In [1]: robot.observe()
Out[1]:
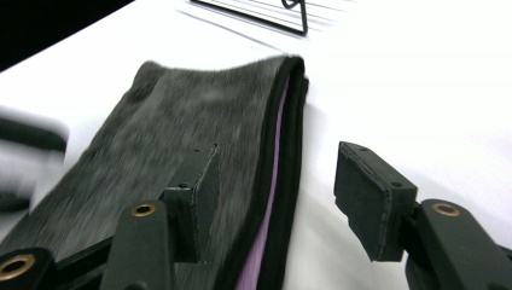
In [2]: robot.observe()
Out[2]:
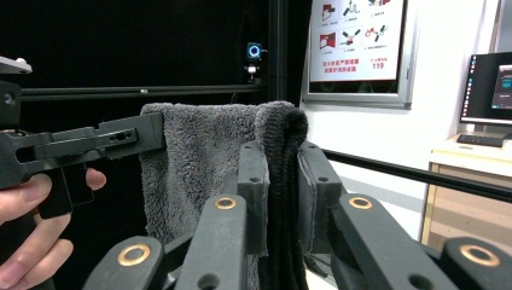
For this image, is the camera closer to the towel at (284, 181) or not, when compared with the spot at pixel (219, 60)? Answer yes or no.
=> Yes
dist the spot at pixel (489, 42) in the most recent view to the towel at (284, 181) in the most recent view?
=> 196.8 centimetres
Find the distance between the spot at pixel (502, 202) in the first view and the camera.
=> 12.1 centimetres
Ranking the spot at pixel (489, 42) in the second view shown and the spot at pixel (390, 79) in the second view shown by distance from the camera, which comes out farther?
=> The spot at pixel (489, 42) in the second view shown
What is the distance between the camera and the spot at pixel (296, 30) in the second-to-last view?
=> 24.1 centimetres
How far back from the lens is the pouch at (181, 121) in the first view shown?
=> 18.2 centimetres
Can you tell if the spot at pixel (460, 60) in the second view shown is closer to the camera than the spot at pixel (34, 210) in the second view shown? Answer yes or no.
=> No
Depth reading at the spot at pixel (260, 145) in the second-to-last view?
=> 14.9 centimetres
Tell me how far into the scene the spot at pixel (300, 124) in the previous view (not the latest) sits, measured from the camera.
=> 17.0 centimetres
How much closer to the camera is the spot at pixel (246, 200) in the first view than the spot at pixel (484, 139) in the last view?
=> 111.8 centimetres
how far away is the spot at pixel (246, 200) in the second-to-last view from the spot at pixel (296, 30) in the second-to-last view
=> 17.9 centimetres
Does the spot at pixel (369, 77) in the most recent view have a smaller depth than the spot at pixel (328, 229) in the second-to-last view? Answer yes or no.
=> No
